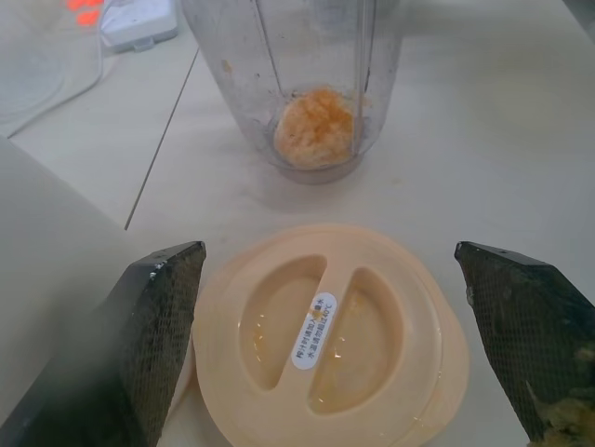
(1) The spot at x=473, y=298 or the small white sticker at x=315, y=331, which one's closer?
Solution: Pretty sure it's the spot at x=473, y=298.
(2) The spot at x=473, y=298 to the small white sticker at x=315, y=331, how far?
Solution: Roughly 9.2 centimetres.
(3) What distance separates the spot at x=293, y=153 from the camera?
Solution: Its depth is about 23.5 centimetres.
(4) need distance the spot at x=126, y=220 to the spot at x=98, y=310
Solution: Straight line: 22.6 centimetres.
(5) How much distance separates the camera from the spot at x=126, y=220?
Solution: The depth is 26.9 centimetres.
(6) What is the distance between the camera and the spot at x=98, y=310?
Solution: It's roughly 6.1 centimetres from the lens.
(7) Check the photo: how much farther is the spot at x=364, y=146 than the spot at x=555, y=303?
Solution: 18.7 centimetres, approximately.
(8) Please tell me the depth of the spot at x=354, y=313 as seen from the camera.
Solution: The camera is 18.5 centimetres from the spot at x=354, y=313.
